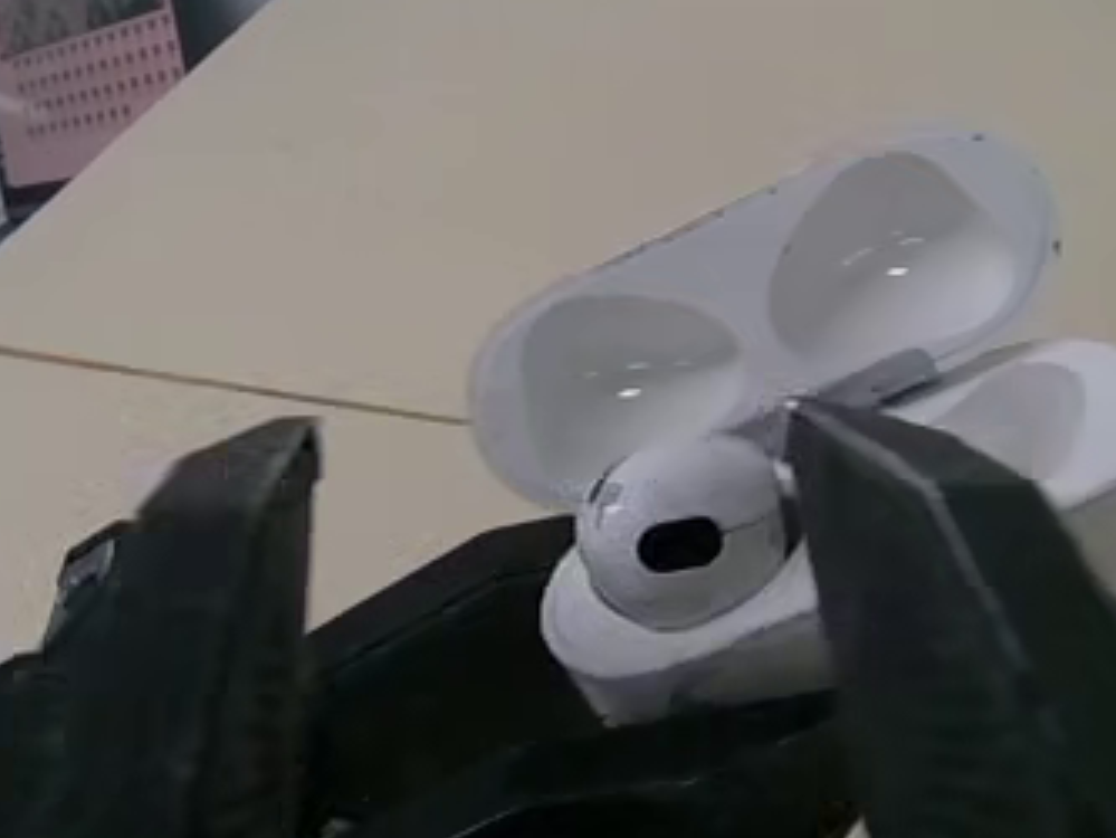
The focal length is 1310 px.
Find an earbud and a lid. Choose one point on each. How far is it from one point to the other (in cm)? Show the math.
Earbud: pixel (685, 537), depth ≈ 10.5 cm
Lid: pixel (916, 243), depth ≈ 11.1 cm
Difference across the image ≈ 3.2 cm
Depth difference = 11.1 - 10.5 = 0.6 cm
Distance = √(difference across the image² + depth difference²) = √(3.2² + 0.6²) = 3.3 cm
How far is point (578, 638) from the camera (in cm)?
10.7
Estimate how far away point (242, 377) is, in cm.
49.4
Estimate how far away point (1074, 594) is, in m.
0.070
